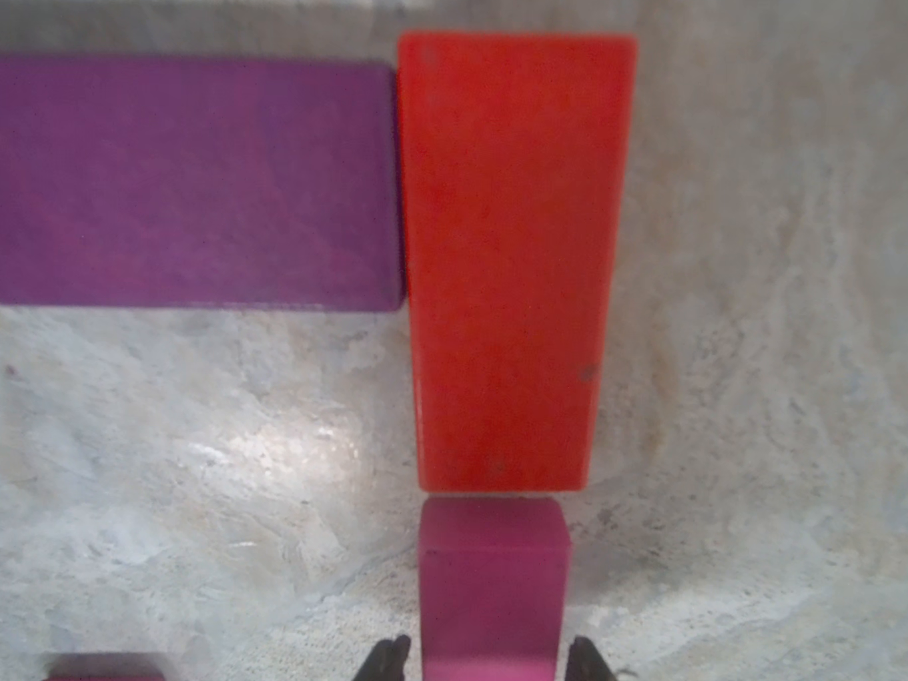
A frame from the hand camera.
How much up or down, in gripper terms, separates the jaws' aim from the red block at <512, 107> (m)? Positive means down. -> -0.093
How much left-right adjustment before the fingers are lined up with the red block at <512, 107> (m)? Use signs: + is right. -> 0.003
What's the left/right, up/down, in/out move that gets the jaws onto the magenta block at <494, 551> (m)? Use signs: + is right and down and forward. -> 0.001, -0.031, -0.004
